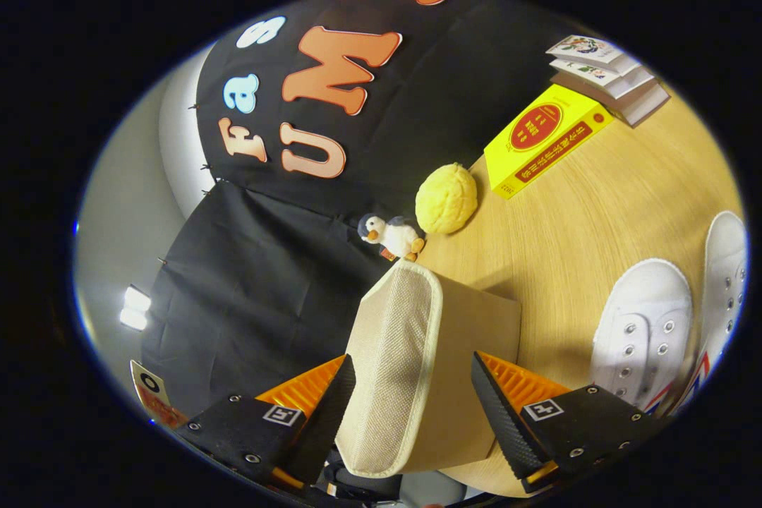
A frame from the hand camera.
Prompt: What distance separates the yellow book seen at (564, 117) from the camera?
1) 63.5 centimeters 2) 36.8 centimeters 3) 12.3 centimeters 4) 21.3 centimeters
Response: 4)

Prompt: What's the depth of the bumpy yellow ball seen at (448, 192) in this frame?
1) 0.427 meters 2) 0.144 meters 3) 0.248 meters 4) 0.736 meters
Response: 1)

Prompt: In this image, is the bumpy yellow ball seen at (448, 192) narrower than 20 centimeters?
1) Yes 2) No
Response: 1)

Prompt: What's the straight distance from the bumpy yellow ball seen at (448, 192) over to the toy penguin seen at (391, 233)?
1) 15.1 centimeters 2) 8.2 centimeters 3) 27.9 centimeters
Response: 3)

